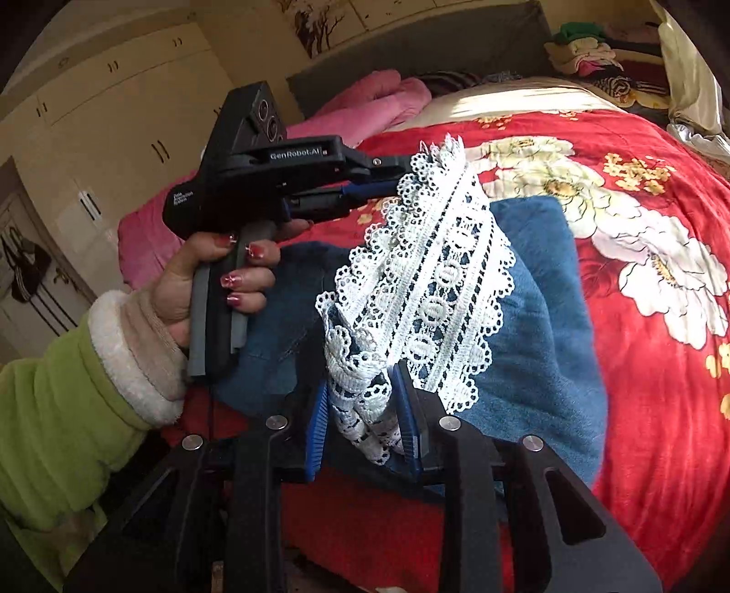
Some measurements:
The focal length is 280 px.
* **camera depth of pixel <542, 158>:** 27.4 cm
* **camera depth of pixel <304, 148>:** 12.7 cm
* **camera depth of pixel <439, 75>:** 123.5 cm
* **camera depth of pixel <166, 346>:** 16.2 cm
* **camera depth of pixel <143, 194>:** 162.8 cm
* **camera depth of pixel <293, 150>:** 12.7 cm
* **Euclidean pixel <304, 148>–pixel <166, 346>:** 16.0 cm
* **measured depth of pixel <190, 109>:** 179.1 cm
